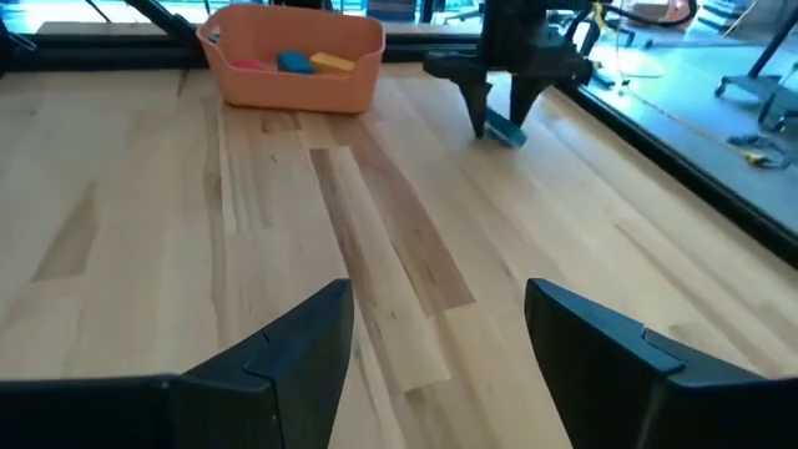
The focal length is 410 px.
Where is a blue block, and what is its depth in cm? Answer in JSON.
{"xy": [292, 61], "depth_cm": 52.1}
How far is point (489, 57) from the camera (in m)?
0.434
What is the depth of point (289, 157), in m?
0.419
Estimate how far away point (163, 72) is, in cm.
52.5
